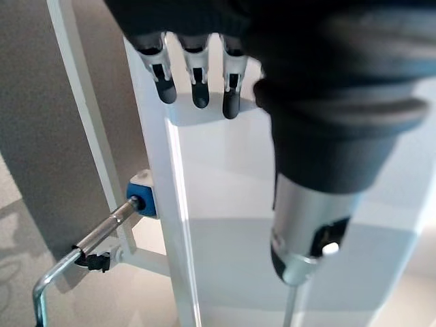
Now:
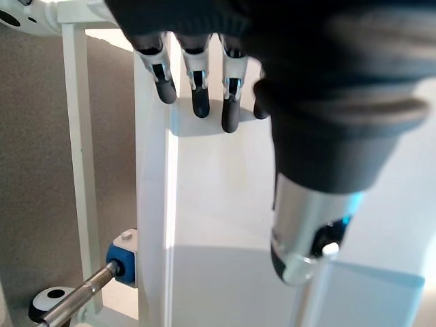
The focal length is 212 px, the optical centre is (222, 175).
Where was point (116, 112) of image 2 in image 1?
[113, 67]
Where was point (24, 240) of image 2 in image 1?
[55, 198]
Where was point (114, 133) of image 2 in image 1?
[116, 91]
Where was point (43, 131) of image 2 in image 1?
[47, 92]
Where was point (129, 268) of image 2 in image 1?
[149, 201]
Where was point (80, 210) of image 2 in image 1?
[98, 165]
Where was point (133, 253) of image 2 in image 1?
[150, 188]
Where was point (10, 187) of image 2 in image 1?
[30, 150]
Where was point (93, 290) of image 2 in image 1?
[118, 221]
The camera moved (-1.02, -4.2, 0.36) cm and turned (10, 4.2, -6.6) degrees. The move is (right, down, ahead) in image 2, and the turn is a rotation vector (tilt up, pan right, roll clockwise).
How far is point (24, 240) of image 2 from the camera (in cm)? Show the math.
Match in image 1: (55, 198)
Lens distortion: small
Without the rotation = (55, 198) rotated by (-10, -4.2, 6.6) degrees = (19, 217)
Parallax in y = 217 - 240 = -23 px
Pixels from centre = 217 - 175 = 42 px
Depth = (focal length * move down - pixels from centre * move ahead) / parallax = (212 * (-4.2) - 42 * 0.36) / (-23) = (-890.4 - 15.12) / (-23) = -905.52 / (-23) = 39.4 cm
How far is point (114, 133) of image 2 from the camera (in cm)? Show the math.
Match in image 1: (116, 91)
Lens distortion: small
Without the rotation = (116, 91) rotated by (-10, -4.2, 6.6) degrees = (111, 117)
Parallax in y = 117 - 133 = -16 px
Pixels from centre = 117 - 175 = -58 px
Depth = (focal length * move down - pixels from centre * move ahead) / parallax = (212 * (-4.2) - (-58) * 0.36) / (-16) = (-890.4 - (-20.88)) / (-16) = -869.52 / (-16) = 54.3 cm
